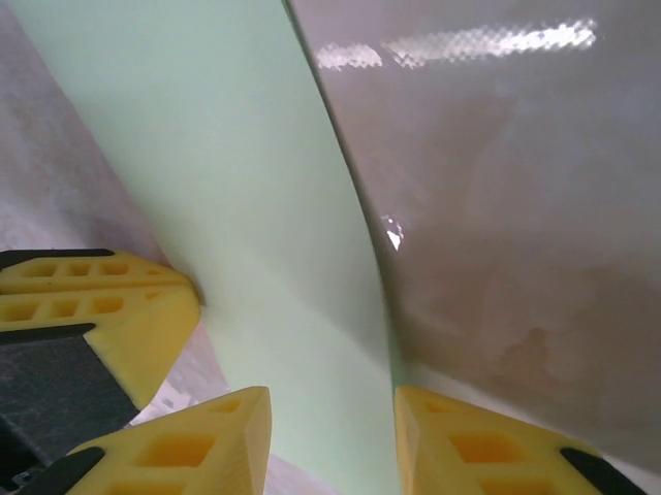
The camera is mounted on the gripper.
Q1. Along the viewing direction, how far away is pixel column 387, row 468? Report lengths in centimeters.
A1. Depth: 12.6 cm.

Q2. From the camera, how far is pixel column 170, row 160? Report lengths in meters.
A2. About 0.124 m from the camera.

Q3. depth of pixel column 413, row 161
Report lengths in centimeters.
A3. 7.8 cm or so.

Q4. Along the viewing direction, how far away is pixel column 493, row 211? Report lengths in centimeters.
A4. Pixel column 493, row 211 sits about 7.3 cm away.

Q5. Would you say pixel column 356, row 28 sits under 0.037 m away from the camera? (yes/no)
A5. No.

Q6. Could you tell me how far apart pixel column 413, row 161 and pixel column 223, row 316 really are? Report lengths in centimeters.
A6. Close to 9.5 cm.

